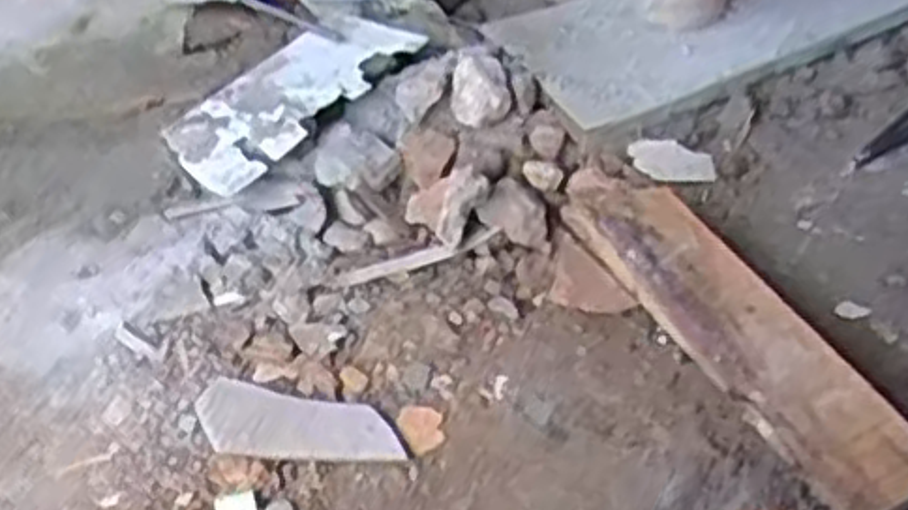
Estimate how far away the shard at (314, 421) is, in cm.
68.8
